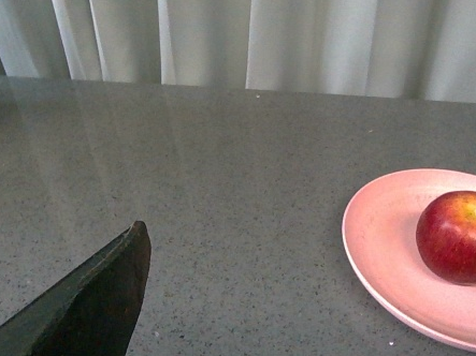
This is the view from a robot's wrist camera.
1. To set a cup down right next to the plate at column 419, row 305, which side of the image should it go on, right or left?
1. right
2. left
1.
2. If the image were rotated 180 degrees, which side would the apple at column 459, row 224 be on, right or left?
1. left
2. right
1.
